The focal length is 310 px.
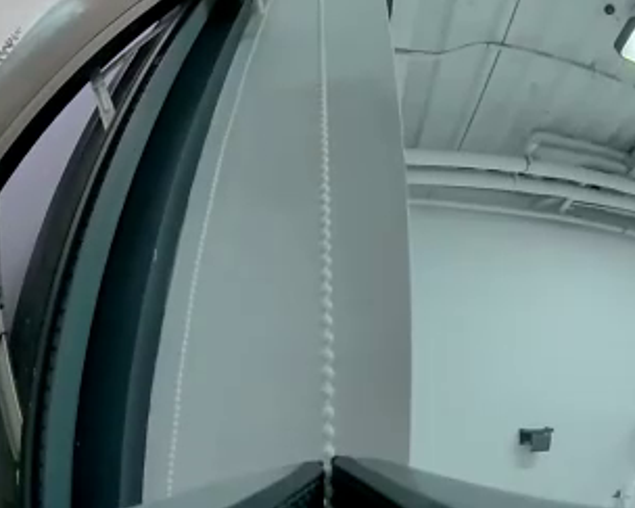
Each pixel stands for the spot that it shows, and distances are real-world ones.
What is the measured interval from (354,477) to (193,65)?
480 millimetres

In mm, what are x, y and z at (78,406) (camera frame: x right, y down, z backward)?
(-207, 122, -209)

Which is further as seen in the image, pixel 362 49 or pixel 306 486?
pixel 362 49

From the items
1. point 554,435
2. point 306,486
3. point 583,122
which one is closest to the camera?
point 306,486

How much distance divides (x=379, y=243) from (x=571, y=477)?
210.9 centimetres

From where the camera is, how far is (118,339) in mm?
236

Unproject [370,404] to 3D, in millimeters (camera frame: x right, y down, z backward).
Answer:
(44, 120, -231)

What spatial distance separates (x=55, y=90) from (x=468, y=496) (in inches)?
21.09

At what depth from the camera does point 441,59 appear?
58.87 inches

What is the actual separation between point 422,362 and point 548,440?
84.5cm

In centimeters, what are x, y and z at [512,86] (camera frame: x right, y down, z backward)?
(106.2, -96.2, -154.2)

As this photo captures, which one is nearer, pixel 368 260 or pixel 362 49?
pixel 368 260

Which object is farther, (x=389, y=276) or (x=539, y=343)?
(x=539, y=343)

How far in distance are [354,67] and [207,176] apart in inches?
9.62

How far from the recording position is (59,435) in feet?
0.559

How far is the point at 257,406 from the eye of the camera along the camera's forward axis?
239 millimetres

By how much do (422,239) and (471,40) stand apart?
3.754ft

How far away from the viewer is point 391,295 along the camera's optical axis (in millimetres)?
269

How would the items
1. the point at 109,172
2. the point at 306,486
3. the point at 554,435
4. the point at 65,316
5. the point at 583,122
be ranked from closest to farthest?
the point at 306,486
the point at 65,316
the point at 109,172
the point at 554,435
the point at 583,122

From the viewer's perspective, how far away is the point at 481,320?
172.4 cm

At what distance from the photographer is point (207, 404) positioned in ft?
0.795

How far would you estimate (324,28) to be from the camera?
1.512 ft

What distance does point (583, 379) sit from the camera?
1.493 m
